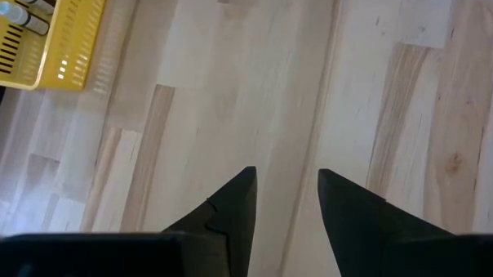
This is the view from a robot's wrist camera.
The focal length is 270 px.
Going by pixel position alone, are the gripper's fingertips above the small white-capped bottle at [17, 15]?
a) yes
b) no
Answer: b) no
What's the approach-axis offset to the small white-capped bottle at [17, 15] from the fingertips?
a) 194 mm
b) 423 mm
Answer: a) 194 mm
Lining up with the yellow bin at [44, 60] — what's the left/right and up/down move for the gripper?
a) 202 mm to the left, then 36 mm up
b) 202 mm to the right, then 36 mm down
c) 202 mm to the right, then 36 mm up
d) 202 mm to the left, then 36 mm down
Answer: a) 202 mm to the left, then 36 mm up
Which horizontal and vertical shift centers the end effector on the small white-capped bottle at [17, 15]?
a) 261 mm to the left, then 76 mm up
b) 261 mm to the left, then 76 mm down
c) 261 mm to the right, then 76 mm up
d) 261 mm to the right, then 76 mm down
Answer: a) 261 mm to the left, then 76 mm up
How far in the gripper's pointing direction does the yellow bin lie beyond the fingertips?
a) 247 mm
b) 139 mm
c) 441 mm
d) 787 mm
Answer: b) 139 mm
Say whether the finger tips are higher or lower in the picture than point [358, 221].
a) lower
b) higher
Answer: b) higher
